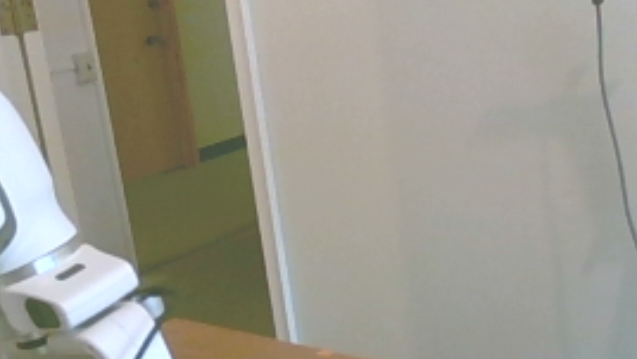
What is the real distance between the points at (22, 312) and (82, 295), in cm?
5.4
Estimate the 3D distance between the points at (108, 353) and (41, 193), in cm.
12.6
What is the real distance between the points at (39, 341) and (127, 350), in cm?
8.4
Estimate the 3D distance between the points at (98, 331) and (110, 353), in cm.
1.6
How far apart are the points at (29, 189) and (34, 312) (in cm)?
8.6
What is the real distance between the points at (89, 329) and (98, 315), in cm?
1.6
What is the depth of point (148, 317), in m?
0.65
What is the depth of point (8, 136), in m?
0.65
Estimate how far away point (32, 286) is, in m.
0.65
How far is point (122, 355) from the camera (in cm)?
62.9
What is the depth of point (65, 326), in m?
0.63
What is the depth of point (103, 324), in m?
0.63
